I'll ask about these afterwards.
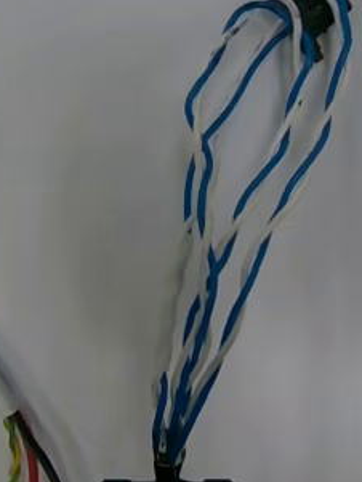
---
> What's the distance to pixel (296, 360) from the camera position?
126 millimeters
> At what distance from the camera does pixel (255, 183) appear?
113 millimeters
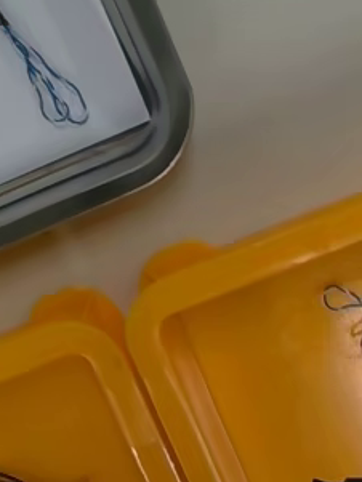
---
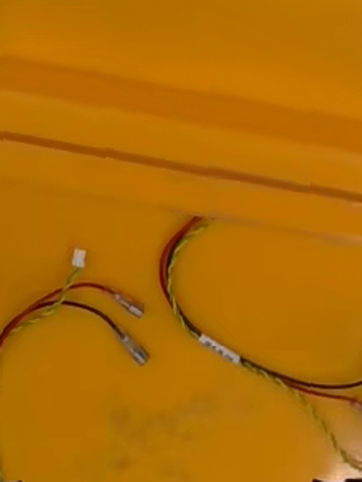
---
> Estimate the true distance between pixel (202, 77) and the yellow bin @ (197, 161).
68 millimeters
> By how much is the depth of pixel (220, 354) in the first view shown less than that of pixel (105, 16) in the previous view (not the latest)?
169 millimeters
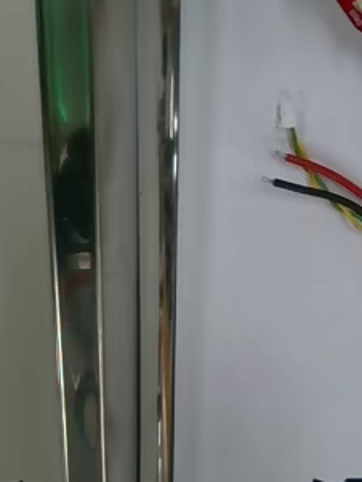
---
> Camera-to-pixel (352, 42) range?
142 millimeters
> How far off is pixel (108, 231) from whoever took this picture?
140 millimeters
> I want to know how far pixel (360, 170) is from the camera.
154 millimeters
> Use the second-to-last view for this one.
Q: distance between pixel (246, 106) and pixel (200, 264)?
79 millimeters
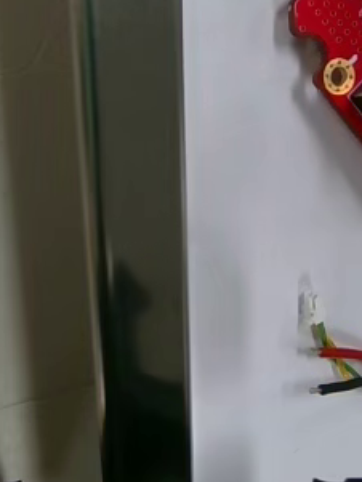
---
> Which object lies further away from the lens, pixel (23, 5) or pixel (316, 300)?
Pixel (316, 300)
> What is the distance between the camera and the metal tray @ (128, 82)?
75 millimeters
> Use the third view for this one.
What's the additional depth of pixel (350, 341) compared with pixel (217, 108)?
60 millimeters
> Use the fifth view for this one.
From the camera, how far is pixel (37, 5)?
91 millimeters
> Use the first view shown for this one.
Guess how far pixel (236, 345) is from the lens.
126 millimeters
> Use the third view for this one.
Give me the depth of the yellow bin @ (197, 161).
226 millimeters
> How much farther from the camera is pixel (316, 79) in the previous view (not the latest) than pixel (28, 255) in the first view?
22 millimeters
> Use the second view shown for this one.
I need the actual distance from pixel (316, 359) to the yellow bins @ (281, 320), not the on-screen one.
31 millimeters
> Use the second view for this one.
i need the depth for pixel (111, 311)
334 millimeters
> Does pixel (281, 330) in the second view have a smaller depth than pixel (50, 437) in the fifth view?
No
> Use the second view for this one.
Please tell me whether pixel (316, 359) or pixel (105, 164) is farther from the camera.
Pixel (316, 359)
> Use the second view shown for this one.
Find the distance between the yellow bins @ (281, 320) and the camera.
346 millimeters
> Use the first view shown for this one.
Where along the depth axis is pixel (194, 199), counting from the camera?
116 millimeters
